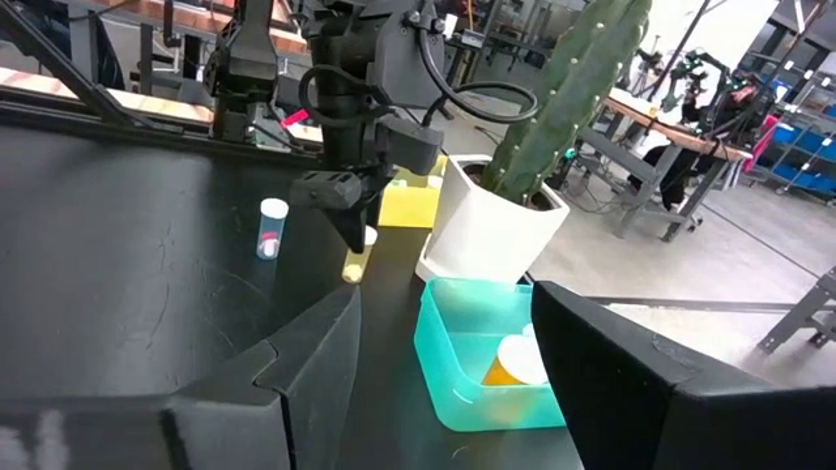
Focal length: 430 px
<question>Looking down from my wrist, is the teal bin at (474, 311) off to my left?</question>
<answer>No</answer>
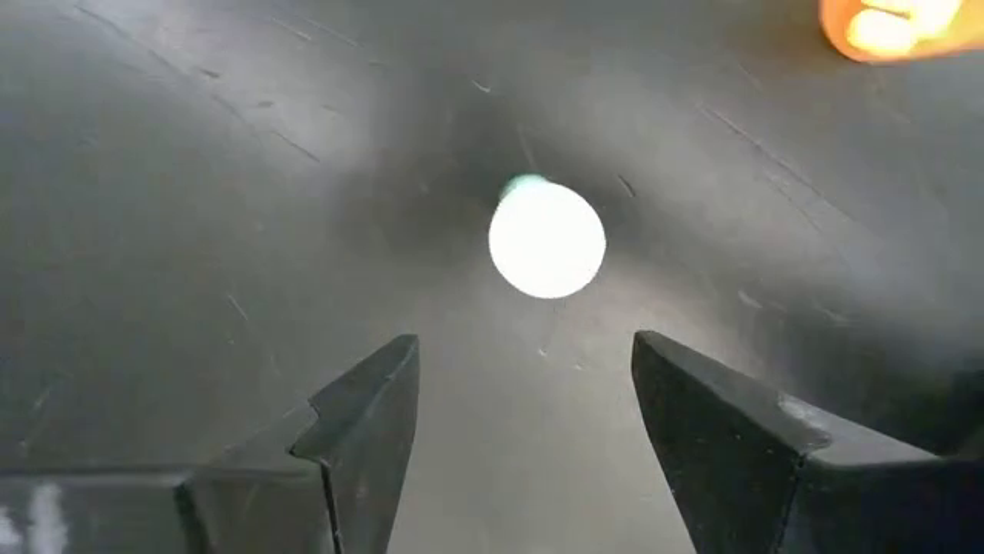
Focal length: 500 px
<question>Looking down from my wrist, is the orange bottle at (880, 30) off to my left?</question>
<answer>No</answer>
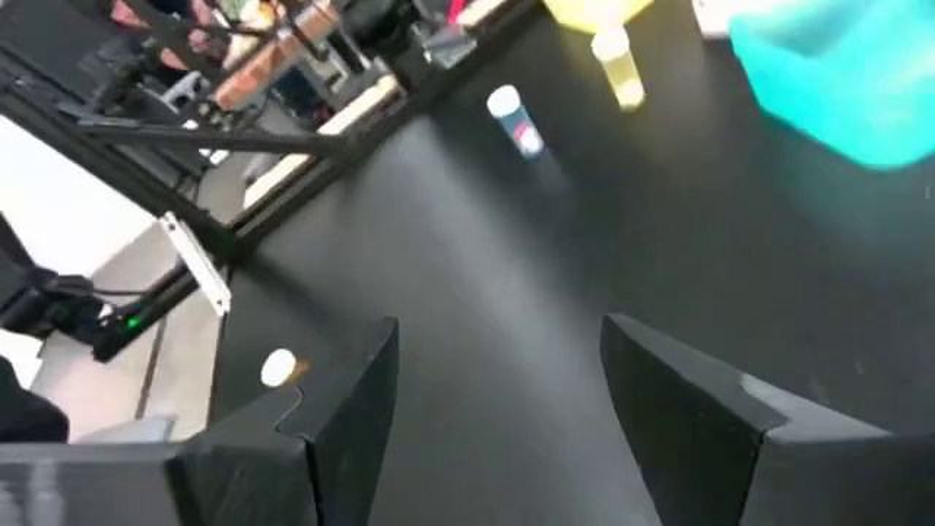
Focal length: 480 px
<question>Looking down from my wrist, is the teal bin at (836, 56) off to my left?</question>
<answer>No</answer>
